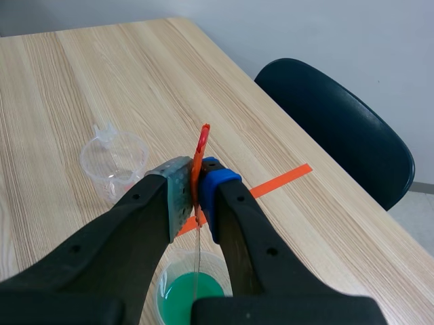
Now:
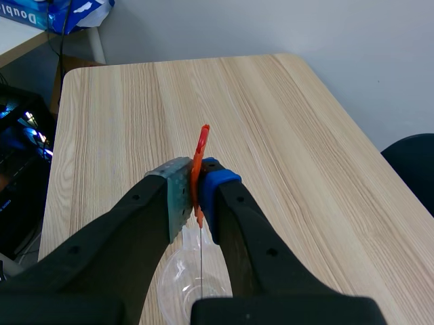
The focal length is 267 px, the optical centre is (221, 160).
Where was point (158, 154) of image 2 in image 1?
[72, 100]
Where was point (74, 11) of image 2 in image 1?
out of view
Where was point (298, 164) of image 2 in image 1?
[190, 94]
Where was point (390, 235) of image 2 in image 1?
[260, 130]
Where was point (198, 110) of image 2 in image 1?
[103, 65]
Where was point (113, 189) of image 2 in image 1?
[36, 129]
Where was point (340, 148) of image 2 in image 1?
[223, 81]
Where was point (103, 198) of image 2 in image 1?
[28, 136]
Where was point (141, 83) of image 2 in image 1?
[46, 49]
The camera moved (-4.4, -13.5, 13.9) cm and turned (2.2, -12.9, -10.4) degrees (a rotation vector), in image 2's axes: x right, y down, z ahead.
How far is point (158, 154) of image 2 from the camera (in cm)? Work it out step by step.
Match in image 1: (72, 100)
Lens distortion: small
With the camera's turn undone = (72, 100) rotated by (-2.2, 12.9, 10.4) degrees = (154, 97)
Disparity in y = 97 - 154 = -57 px
Pixels from centre = 97 - 160 = -63 px
Depth = (focal length · move down - pixels from centre · move ahead) / disparity = (267 · (-13.5) - (-63) · 13.9) / (-57) = (-3604.5 - (-875.7)) / (-57) = -2728.8 / (-57) = 47.9 cm
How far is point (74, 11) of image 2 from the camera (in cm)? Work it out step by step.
Match in image 1: out of view, so can't triangulate
Depth by eye ≈ 65.9 cm
